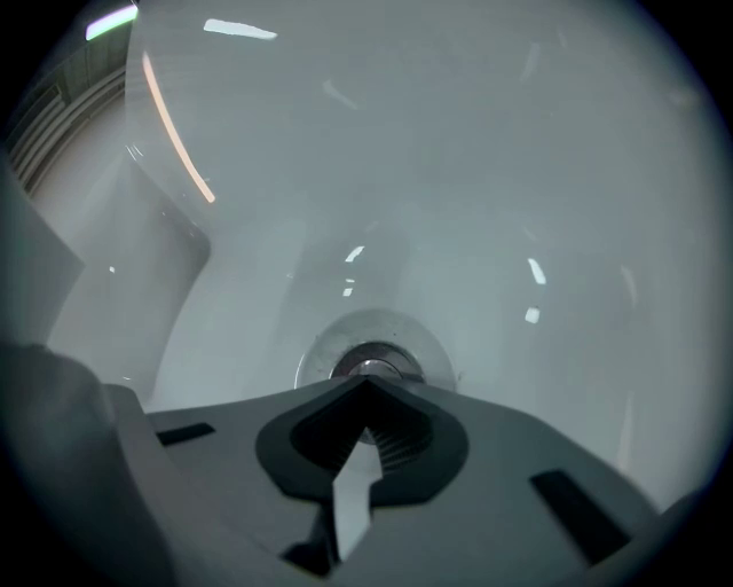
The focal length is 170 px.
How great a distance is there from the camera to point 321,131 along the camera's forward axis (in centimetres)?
20.9

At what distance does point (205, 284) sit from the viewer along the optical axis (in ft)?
0.64

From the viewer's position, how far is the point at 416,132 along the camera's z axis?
194mm
